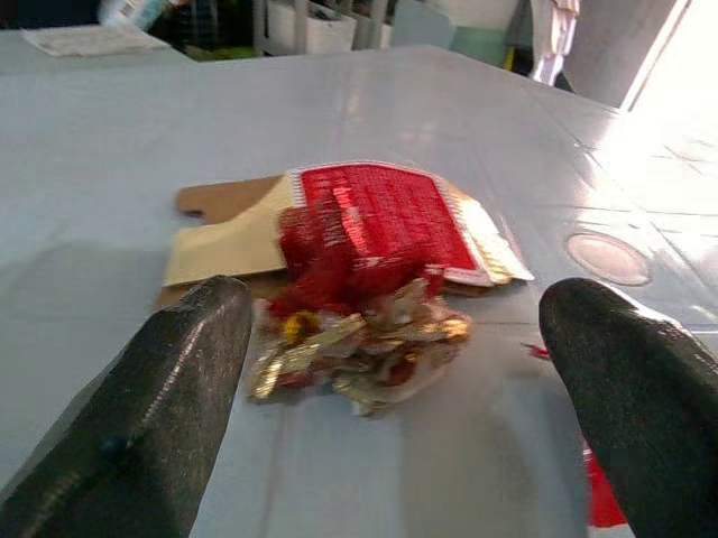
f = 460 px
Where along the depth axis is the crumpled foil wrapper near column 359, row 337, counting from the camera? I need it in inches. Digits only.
5.2
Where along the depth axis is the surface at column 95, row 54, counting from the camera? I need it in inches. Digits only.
45.8
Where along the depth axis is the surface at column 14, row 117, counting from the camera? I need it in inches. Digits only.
11.1
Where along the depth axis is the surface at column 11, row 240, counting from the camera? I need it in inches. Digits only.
7.5
